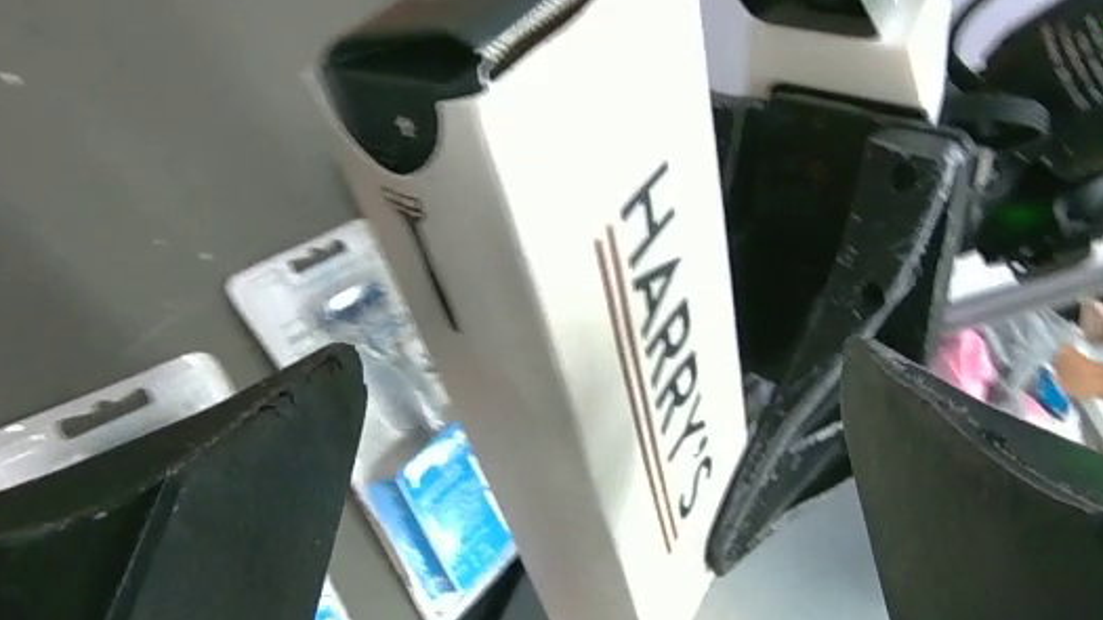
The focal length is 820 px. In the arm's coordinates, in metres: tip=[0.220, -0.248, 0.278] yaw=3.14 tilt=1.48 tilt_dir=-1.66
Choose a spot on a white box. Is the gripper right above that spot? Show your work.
White box: at (524, 114)
Where the gripper would land: (598, 359)
Gap right in the picture ≈ -0.045 m
Gap up in the picture ≈ 0.008 m
Picture right, in the arm's axes = (cos(yaw), sin(yaw)) = (cos(3.14), sin(3.14)) = (-1.000, 0.002)
Picture up, in the arm's axes = (-sin(yaw), cos(yaw)) = (-0.002, -1.000)
Move = gap right · picture right + gap up · picture up = -0.045 · (-1.000, 0.002) + 0.008 · (-0.002, -1.000) = (0.045, -0.008) m
Goal = tip + move = (0.220, -0.248) + (0.045, -0.008) = (0.265, -0.256) m
Length of the move = √(0.045² + (-0.008)²) = 0.046 m
Lined up (within 0.02 m)? 0.046 ≥ 0.02, so no
